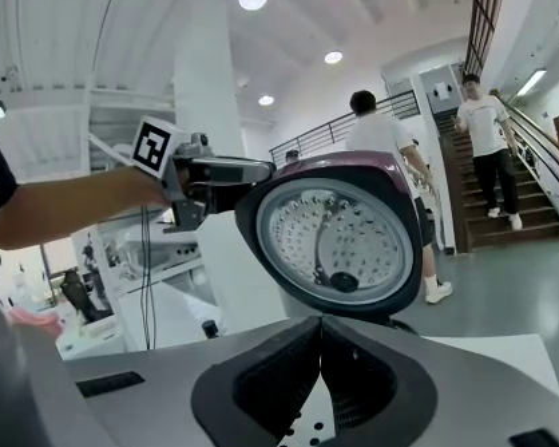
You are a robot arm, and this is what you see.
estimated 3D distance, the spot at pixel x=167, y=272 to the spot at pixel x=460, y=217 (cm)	250.4
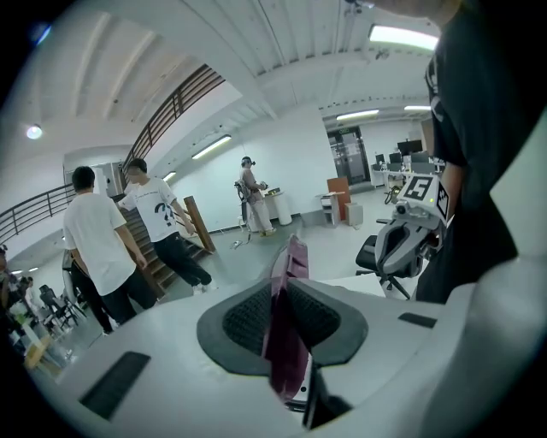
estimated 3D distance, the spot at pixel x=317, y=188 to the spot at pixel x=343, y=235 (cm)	124.0
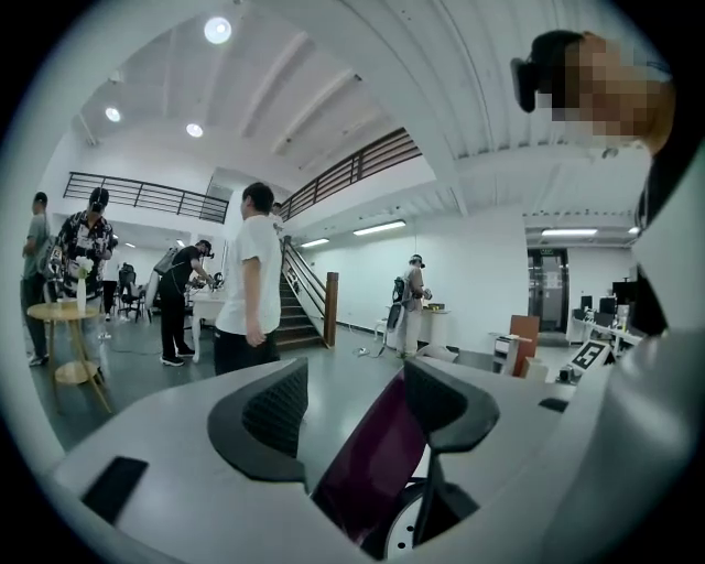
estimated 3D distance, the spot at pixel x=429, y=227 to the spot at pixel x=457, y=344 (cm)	223.2
